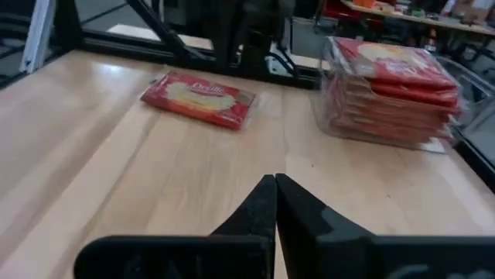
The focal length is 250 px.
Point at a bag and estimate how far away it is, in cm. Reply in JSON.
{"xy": [199, 98], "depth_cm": 39.4}
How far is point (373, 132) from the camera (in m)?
0.39
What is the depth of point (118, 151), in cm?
30.1
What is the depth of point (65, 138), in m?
0.30
